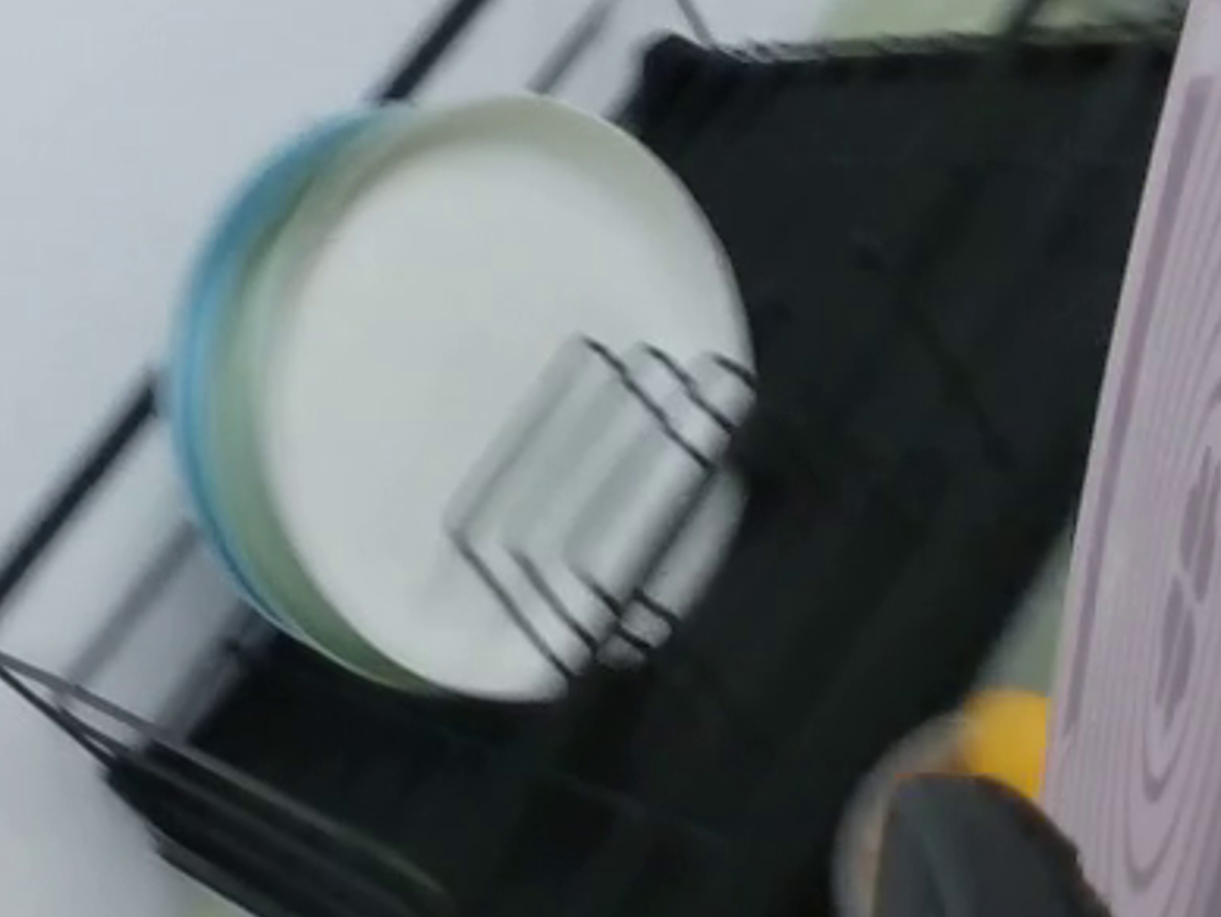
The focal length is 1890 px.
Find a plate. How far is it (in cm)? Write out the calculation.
Location: (506, 230)
Edge pixels: (332, 607), (621, 132)
Span in the image = √((621 − 332)² + (607 − 132)²) = 556 px
Actual span ≈ 18.0 cm
Distance from the camera = focal length × actual span ÷ span in the image = 1890 × 18.0 ÷ 556 = 61.2 cm
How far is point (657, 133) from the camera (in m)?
0.825
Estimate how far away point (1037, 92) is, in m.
0.699
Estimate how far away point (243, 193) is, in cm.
58.9
